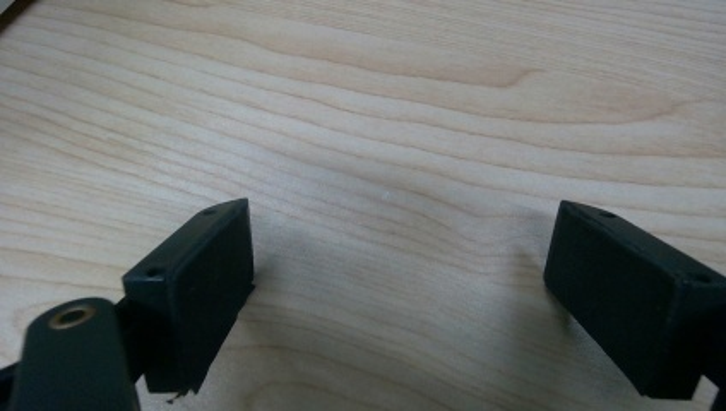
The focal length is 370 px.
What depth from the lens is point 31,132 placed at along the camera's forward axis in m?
0.126

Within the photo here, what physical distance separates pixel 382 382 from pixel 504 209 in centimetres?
6.0

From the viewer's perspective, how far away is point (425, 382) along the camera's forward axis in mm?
91

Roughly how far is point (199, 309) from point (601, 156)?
0.125 m

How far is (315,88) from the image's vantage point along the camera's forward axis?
13.5cm

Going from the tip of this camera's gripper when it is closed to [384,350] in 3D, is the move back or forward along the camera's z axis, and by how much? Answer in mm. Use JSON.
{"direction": "back", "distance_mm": 18}

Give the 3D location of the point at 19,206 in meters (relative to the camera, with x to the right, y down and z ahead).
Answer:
(-0.105, 0.000, 0.113)

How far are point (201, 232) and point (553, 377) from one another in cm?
8.9

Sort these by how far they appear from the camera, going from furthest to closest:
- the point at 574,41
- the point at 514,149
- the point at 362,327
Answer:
the point at 574,41, the point at 514,149, the point at 362,327

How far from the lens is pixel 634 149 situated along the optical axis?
0.397ft

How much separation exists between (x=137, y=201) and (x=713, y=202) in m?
0.175

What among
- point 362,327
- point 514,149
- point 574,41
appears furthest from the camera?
point 574,41

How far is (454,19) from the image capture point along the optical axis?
0.151 meters

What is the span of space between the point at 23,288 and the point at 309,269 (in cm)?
7.9

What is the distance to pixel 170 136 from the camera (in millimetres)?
125

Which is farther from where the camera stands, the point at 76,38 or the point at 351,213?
the point at 76,38

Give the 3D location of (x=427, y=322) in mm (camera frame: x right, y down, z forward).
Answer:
(17, 31, 97)

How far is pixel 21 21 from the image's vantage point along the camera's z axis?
15.3cm

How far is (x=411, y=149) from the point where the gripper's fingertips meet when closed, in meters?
0.027

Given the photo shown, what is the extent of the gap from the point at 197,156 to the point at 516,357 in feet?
0.364

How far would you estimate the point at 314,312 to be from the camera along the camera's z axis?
0.099 metres

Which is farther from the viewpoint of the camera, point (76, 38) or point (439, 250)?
point (76, 38)

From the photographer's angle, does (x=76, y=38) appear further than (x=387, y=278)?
Yes

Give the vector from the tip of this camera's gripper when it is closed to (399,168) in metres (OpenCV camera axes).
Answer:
(0.003, -0.018, 0.006)

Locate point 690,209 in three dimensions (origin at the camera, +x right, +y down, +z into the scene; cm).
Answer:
(9.9, 0.1, 11.1)

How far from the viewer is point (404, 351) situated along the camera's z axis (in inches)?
3.71

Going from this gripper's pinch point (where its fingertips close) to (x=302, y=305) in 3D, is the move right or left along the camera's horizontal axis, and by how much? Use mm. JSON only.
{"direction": "left", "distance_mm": 25}
